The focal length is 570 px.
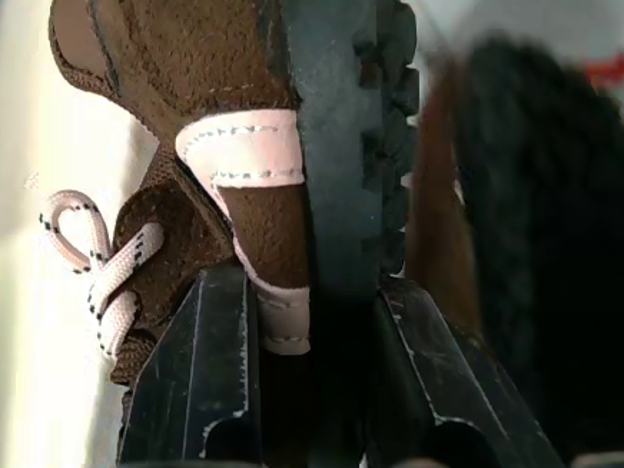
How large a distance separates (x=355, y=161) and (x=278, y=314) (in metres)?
0.025

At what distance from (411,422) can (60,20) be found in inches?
3.32

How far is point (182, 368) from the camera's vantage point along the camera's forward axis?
65mm

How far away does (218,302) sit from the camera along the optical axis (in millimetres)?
77

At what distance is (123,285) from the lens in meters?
0.102

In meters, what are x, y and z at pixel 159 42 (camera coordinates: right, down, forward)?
(-0.022, -0.028, 0.081)

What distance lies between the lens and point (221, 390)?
6.2 centimetres

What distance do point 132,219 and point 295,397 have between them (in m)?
0.046

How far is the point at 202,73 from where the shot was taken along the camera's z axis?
3.09 inches

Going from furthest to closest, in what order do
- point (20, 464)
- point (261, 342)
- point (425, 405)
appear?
point (20, 464)
point (261, 342)
point (425, 405)

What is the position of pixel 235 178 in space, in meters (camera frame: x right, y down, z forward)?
(-0.011, -0.008, 0.078)

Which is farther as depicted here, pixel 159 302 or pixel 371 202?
pixel 159 302

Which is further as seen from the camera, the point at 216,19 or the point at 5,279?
the point at 5,279

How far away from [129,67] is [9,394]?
0.282 meters

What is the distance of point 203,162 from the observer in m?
0.080

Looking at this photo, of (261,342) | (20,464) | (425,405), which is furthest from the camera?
(20,464)

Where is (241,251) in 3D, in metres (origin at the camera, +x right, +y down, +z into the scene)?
(-0.010, 0.003, 0.082)

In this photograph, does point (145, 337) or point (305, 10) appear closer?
point (305, 10)

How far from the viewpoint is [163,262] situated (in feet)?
0.333

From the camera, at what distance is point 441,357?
0.235ft

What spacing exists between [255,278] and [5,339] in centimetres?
29.2

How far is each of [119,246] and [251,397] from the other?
0.054 meters

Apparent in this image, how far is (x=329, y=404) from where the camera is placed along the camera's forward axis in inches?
3.45
